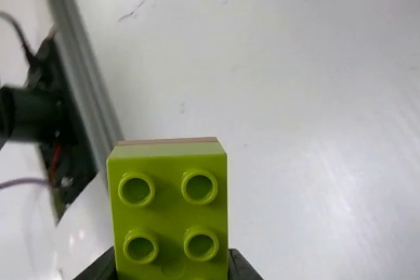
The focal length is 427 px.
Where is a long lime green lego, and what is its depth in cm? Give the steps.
Pixel: (169, 237)
Edges: (114, 254), (227, 249)
Apparent size = sqrt((227 - 114)^2 + (254 - 249)^2) = 113 px
Physical size ≈ 3.2 cm
Depth = focal length * physical size / apparent size = 427 * 3.2 / 113 = 12.1 cm
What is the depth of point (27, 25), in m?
0.559
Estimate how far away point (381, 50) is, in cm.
23.2
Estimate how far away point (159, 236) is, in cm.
11.8
